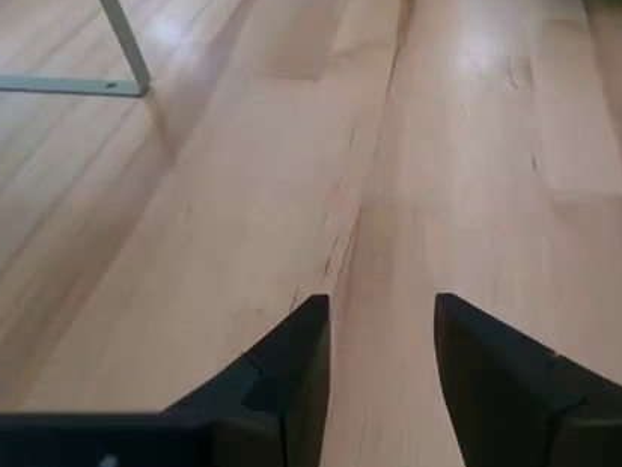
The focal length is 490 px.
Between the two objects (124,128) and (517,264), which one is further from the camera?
(124,128)

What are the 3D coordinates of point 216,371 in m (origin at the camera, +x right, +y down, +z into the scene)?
(-0.037, 0.054, 0.195)

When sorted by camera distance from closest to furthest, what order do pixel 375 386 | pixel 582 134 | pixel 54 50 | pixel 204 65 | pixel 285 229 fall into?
pixel 375 386, pixel 285 229, pixel 582 134, pixel 204 65, pixel 54 50

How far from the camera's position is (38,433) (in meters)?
0.04

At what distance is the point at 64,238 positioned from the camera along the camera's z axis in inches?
9.89

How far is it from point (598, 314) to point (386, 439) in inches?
4.07

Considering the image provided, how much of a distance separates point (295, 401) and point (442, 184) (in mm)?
205

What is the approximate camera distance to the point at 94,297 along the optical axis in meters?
0.23

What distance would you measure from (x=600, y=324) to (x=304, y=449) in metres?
0.17

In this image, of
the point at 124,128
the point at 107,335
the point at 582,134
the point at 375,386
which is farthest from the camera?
the point at 124,128

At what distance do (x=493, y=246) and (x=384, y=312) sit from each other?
63mm

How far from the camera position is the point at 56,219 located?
0.856 ft

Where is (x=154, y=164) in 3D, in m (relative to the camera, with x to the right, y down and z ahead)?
(-0.089, -0.039, 0.284)

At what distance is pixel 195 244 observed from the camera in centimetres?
24.1

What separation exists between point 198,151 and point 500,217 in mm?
172

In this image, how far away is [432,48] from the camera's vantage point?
1.133 ft

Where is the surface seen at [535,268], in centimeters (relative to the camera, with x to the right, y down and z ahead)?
(10.1, 1.6, 21.2)

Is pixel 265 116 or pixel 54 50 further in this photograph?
pixel 54 50

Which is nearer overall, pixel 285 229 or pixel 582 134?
pixel 285 229

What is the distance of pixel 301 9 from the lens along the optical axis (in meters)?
0.40

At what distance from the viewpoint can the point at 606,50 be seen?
1.070 feet

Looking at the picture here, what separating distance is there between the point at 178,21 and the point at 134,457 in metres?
0.43

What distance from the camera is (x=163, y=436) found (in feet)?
0.12
